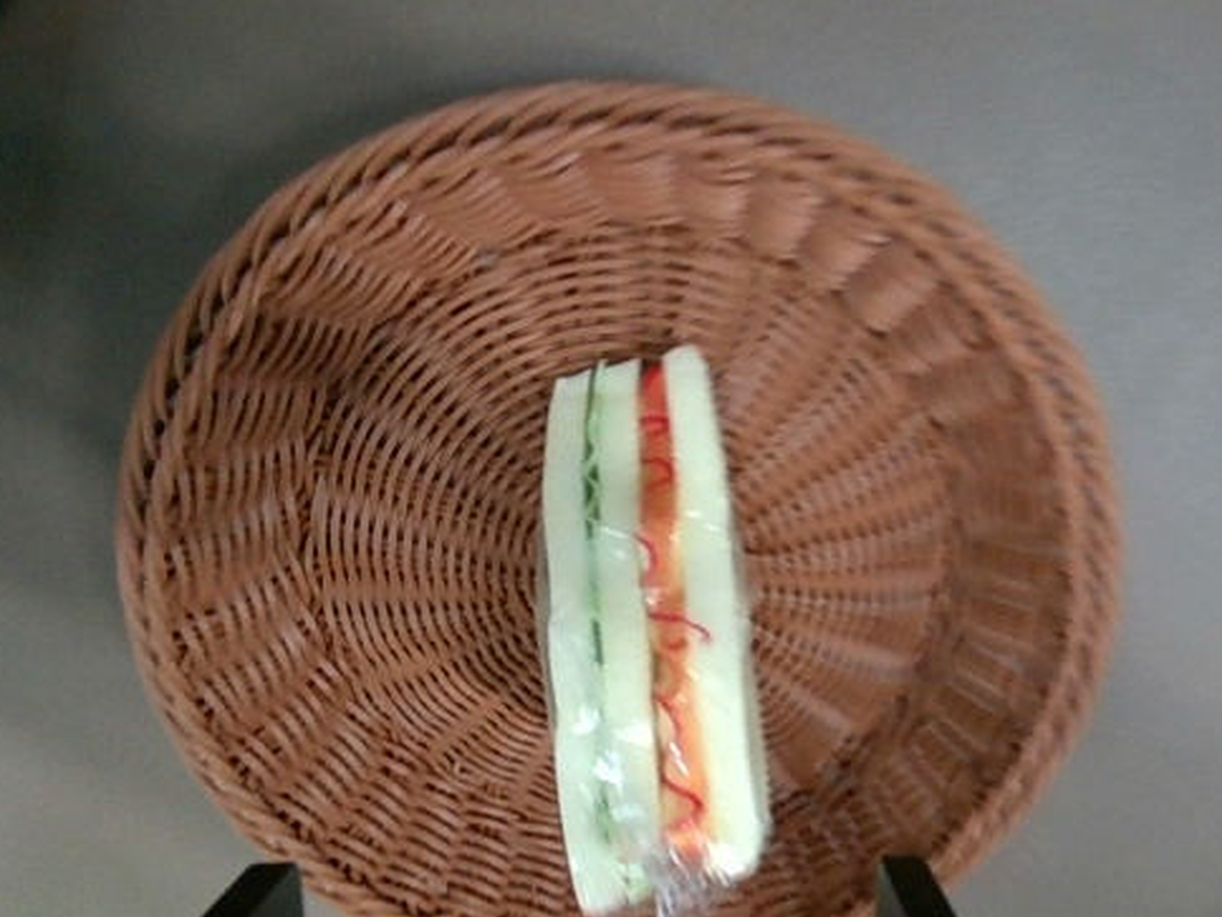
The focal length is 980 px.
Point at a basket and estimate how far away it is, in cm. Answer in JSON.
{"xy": [332, 478], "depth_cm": 31.1}
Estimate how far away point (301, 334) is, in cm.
27.5
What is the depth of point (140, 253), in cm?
29.5
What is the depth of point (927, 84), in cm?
28.7
